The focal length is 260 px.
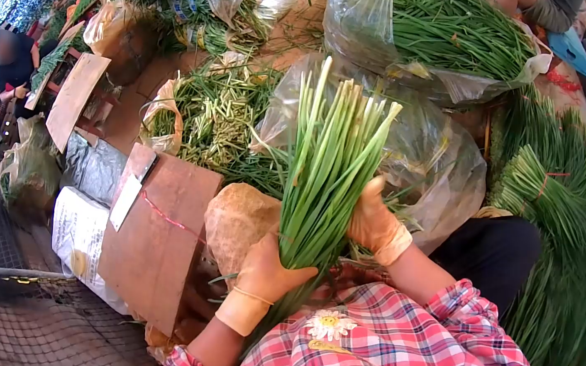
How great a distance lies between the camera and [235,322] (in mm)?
271

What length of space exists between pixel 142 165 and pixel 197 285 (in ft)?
1.309

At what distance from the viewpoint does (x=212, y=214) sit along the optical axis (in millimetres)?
439

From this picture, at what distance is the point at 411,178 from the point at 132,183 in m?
0.774

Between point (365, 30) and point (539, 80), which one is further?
point (539, 80)

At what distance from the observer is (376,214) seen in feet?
1.012

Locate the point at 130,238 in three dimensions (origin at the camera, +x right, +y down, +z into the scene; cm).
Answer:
(-46.5, 15.1, 60.5)

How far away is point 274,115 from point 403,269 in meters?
0.466

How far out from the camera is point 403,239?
0.316 m

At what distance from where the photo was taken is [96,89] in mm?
1203

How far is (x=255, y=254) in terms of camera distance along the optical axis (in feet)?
1.077

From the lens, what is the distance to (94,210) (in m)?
0.772

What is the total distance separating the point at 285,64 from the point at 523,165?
36.04 inches

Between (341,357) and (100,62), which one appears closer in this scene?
(341,357)

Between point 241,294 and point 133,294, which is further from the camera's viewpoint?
point 133,294

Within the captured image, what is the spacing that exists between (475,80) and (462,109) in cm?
38.3

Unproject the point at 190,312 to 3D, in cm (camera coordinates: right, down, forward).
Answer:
(-31.6, 38.4, 65.5)

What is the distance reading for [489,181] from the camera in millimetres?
639

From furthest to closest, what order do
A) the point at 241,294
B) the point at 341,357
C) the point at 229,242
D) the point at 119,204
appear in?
the point at 119,204
the point at 229,242
the point at 241,294
the point at 341,357

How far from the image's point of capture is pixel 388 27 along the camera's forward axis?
0.415 metres

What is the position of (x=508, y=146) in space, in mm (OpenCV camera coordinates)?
(702, -132, 609)

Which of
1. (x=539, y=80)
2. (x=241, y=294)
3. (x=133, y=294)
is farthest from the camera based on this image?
(x=539, y=80)

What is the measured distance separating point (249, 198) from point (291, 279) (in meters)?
0.187
